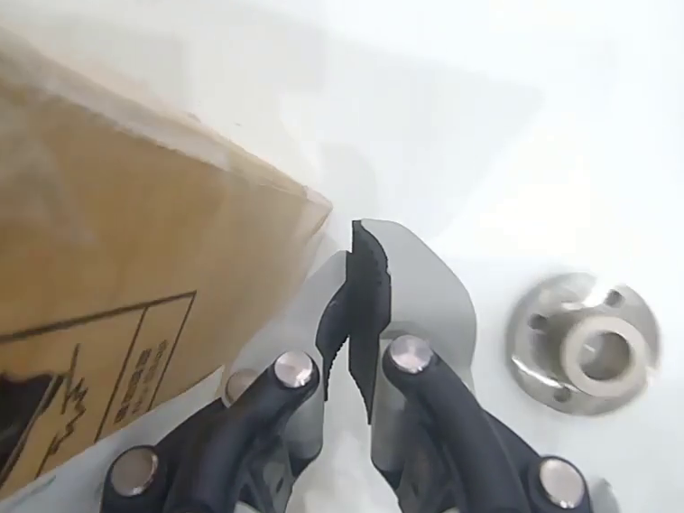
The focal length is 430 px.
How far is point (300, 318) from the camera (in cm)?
10.4
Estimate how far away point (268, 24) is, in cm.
18.2
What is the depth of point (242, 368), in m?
0.089
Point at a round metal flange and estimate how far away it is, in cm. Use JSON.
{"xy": [579, 339], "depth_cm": 16.4}
